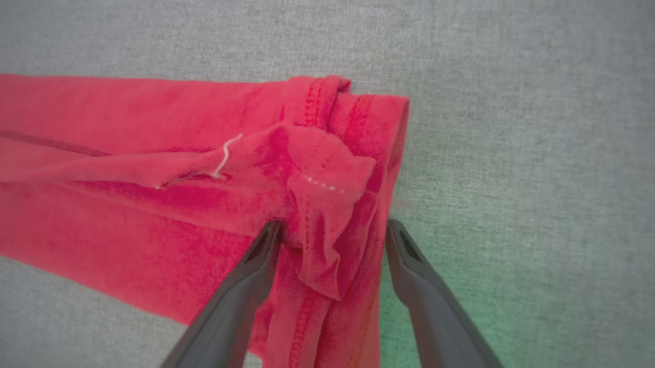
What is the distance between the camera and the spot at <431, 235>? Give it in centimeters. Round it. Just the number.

10

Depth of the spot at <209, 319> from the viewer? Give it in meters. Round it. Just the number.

0.06

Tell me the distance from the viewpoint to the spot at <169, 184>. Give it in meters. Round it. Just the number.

0.11

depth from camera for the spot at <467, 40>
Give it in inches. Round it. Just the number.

4

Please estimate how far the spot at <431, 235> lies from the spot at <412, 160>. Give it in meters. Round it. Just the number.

0.03

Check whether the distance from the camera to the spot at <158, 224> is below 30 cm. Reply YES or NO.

YES.

